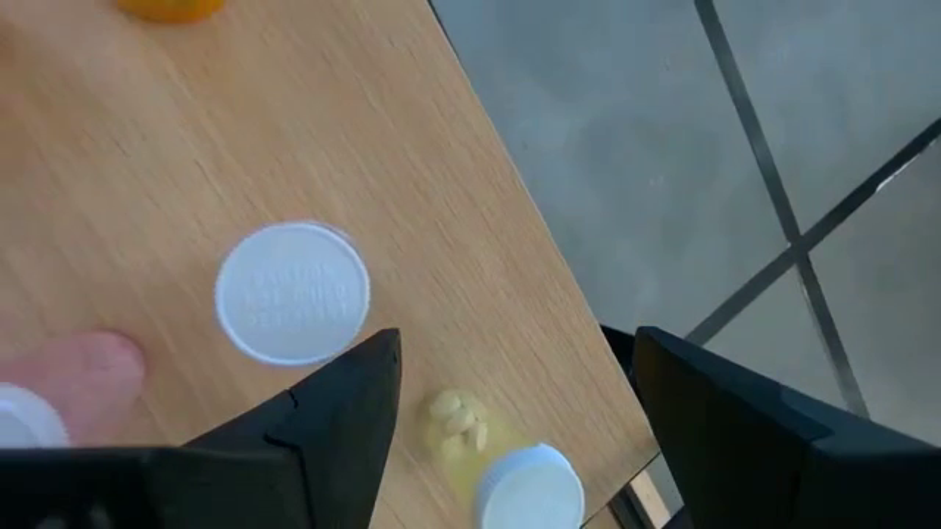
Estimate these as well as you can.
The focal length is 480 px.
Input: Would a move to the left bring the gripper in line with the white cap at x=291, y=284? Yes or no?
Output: Yes
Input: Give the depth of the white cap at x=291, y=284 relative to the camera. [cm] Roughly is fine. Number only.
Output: 8
